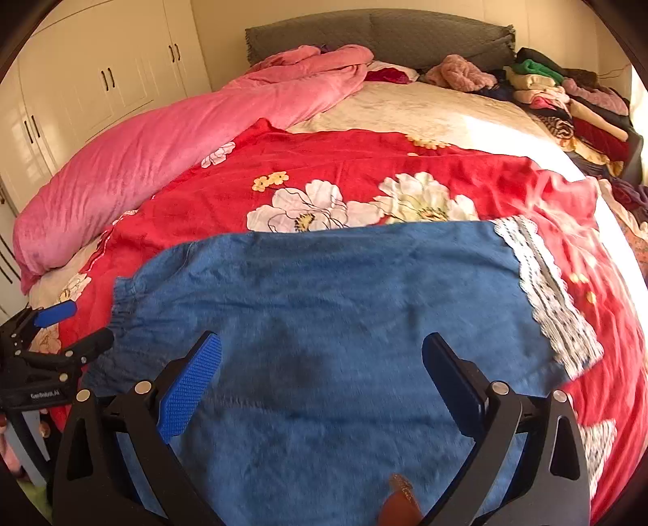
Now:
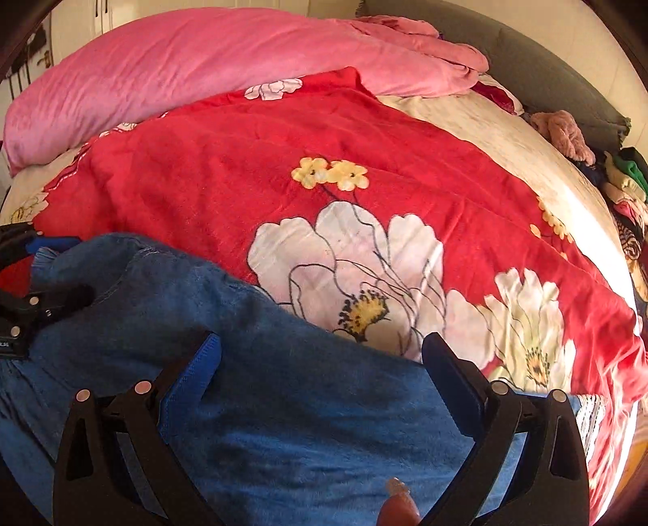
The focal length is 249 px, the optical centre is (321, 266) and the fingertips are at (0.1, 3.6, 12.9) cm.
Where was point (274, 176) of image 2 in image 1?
[245, 193]
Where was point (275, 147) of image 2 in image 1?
[238, 181]
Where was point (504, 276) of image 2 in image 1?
[384, 183]
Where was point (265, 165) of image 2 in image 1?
[238, 190]
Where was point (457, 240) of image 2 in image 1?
[344, 180]
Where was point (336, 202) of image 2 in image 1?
[277, 191]
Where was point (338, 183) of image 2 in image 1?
[275, 183]
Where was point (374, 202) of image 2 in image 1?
[294, 183]
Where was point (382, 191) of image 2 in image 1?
[297, 176]
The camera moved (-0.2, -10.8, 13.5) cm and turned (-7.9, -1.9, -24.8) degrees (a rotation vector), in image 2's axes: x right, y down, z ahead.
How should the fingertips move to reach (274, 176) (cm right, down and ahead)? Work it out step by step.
Same point in image 1: (245, 193)
Lens distortion: too large to triangulate
Depth ≈ 15.5 cm
Right of the camera ≈ -3.1 cm
Down from the camera ≈ -5.9 cm
Offset = (right, down, depth) - fingertips = (-3.1, -5.9, 15.5) - (0.1, 3.6, 12.9) = (-3.2, -9.5, 2.6) cm
Would closing now pinch that exact spot? no
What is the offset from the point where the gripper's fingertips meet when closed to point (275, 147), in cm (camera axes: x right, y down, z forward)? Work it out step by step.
Same point in image 1: (238, 181)
Lens distortion: too large to triangulate
Depth ≈ 16.5 cm
Right of the camera ≈ -3.4 cm
Down from the camera ≈ -8.7 cm
Offset = (right, down, depth) - fingertips = (-3.4, -8.7, 16.5) - (0.1, 3.6, 12.9) = (-3.5, -12.3, 3.6) cm
Would closing now pinch that exact spot? no
